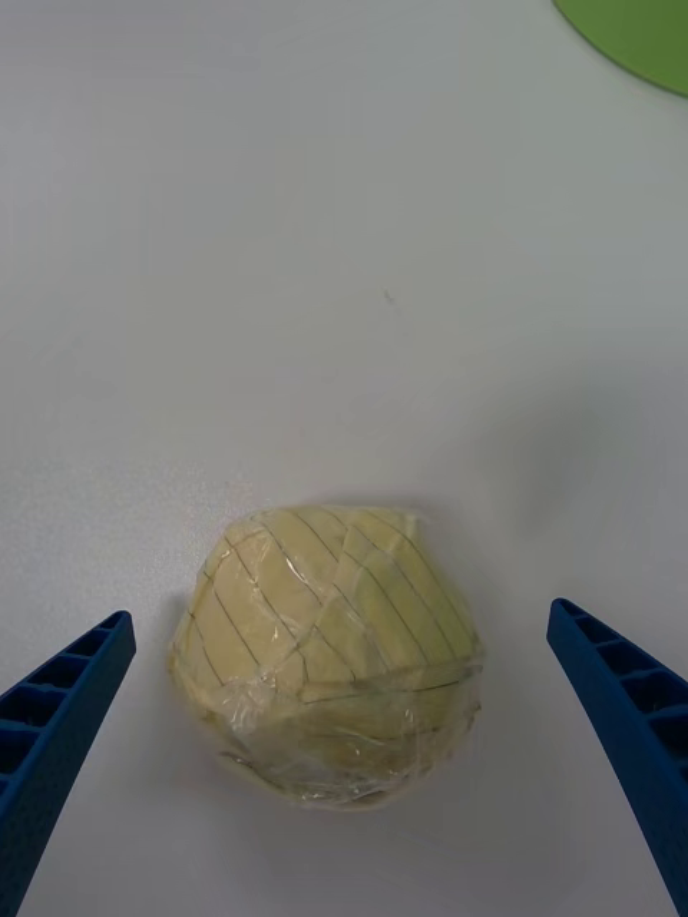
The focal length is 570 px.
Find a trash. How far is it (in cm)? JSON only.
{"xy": [333, 651], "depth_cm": 10.0}
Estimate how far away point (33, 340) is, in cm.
17.3
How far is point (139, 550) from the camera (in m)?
0.16
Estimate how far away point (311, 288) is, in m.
0.18
